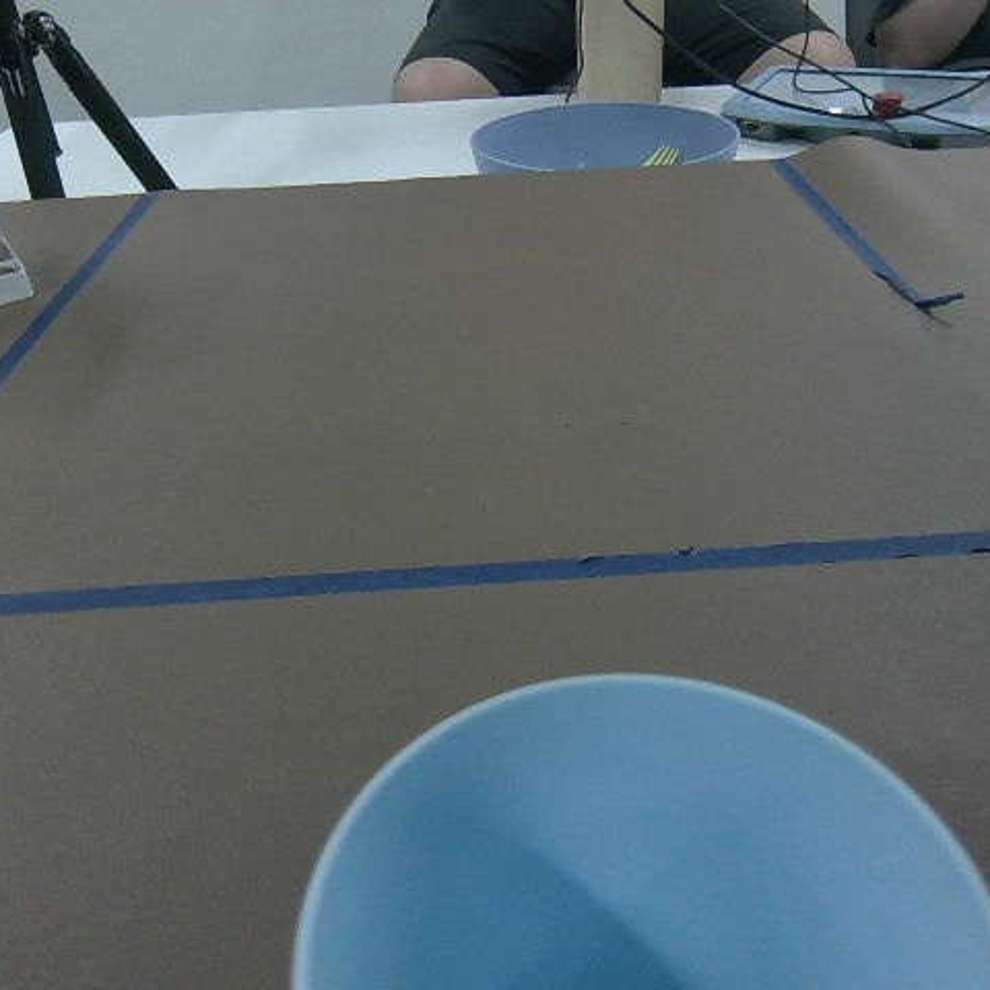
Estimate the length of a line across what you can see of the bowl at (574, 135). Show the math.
Physical size: about 19.8 cm
Edges: (471, 142), (734, 128)
Apparent size = sqrt((734 - 471)^2 + (142 - 128)^2) = 263 px
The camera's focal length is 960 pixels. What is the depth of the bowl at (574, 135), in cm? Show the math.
Distance from the camera = focal length * physical size / apparent size = 960 * 19.8 / 263 = 72.3 cm
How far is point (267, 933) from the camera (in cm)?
20.0
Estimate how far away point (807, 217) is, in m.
0.528
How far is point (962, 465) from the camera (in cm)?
32.8
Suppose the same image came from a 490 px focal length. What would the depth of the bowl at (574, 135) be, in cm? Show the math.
Distance from the camera = focal length * physical size / apparent size = 490 * 19.8 / 263 = 36.9 cm
